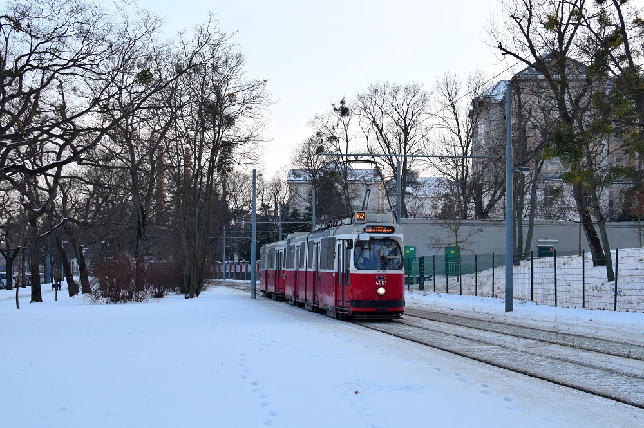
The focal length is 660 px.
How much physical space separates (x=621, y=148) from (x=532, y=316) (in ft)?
21.5

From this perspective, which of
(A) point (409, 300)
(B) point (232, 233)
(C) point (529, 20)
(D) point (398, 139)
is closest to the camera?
(C) point (529, 20)

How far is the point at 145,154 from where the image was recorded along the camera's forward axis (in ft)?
55.9

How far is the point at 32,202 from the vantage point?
27062mm

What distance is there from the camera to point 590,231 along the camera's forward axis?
98.8 feet

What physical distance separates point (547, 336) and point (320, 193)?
164 ft

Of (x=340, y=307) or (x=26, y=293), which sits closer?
(x=340, y=307)

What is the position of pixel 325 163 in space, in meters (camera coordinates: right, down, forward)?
(0.31, -4.38, 58.00)

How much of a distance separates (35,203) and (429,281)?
22672mm

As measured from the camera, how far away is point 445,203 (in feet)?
166

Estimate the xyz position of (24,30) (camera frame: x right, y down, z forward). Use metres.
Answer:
(-6.35, -3.92, 14.20)

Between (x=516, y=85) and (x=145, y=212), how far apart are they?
19.7 metres

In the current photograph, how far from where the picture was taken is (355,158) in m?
59.7

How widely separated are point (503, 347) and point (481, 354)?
4.56 feet

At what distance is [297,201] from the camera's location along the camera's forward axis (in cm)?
7919

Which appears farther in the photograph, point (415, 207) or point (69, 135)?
point (415, 207)

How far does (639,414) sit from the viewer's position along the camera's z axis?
23.7 ft

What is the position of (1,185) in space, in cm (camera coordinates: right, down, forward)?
(-1321, -119, 2741)

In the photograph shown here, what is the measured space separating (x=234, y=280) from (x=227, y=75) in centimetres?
4899

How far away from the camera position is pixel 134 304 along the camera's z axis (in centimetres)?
2781

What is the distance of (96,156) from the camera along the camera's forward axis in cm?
1805

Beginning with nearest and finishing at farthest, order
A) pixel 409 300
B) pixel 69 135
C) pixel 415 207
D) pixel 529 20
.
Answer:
pixel 69 135 < pixel 529 20 < pixel 409 300 < pixel 415 207
